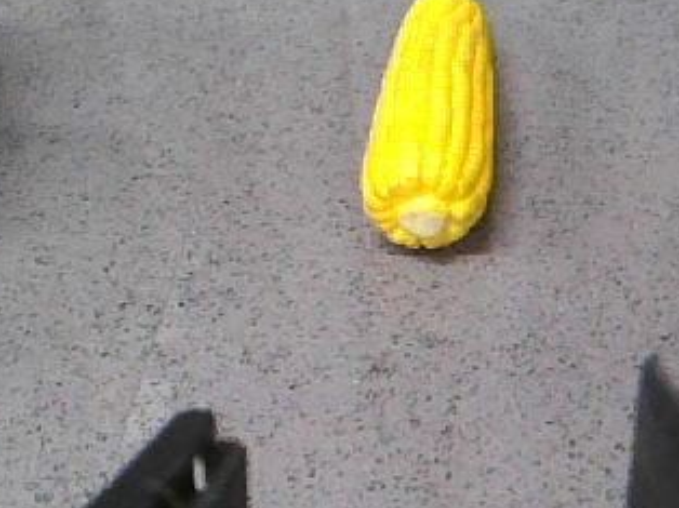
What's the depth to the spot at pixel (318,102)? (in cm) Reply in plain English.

Its depth is about 50.8 centimeters.

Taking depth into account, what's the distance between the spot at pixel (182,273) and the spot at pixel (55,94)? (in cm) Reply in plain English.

Looks like 15.1 centimeters.

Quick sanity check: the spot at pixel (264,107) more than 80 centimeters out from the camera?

no

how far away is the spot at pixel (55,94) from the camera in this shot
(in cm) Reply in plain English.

52.4 centimeters.

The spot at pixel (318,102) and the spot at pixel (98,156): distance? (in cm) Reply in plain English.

10.4 centimeters or so.

